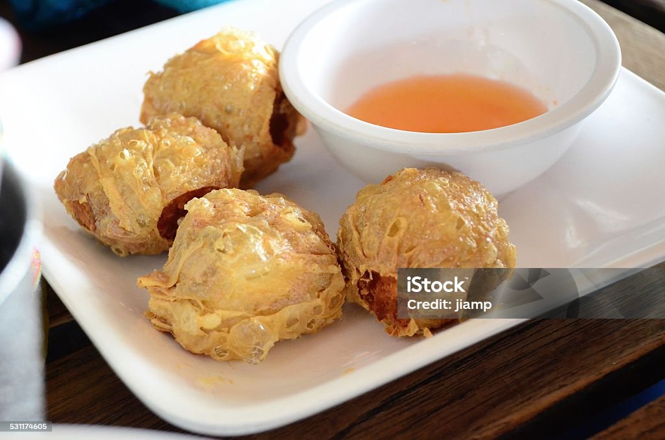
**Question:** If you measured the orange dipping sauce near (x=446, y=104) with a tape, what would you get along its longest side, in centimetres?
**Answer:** Roughly 5.1 cm.

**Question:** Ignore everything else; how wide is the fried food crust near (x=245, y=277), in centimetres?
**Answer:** I'd estimate 4.0 cm.

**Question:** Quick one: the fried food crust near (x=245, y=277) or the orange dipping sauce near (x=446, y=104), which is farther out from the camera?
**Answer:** The orange dipping sauce, it's more distant.

